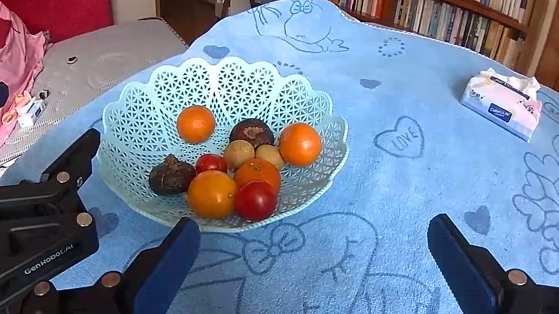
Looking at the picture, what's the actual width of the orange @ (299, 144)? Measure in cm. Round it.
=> 4 cm.
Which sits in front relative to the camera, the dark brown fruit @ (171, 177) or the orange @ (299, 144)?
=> The dark brown fruit.
